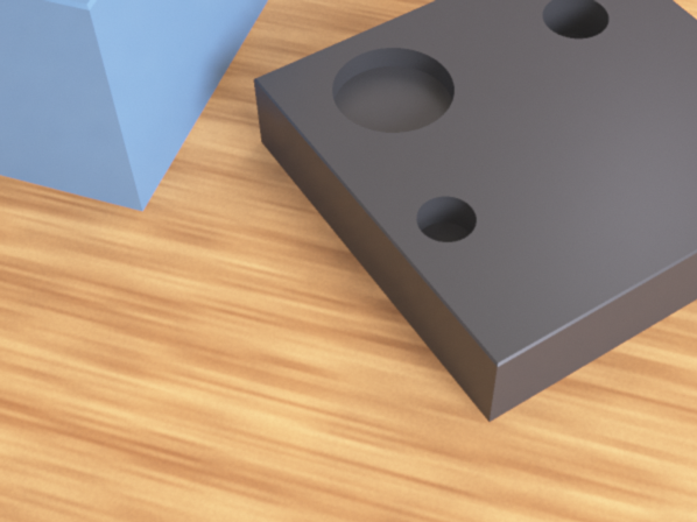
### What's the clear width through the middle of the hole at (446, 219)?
about 1.4 centimeters

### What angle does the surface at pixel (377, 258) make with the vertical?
about 0°

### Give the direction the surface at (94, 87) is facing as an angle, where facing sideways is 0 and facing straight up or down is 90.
about 0°

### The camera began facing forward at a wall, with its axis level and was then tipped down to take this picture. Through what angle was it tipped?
about 52°

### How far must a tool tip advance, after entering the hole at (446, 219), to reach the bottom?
about 0.9 centimeters

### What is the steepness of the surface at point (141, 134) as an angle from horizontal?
about 90°

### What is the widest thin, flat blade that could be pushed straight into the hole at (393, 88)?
about 3.1 centimeters

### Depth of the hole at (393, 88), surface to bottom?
about 0.6 centimeters

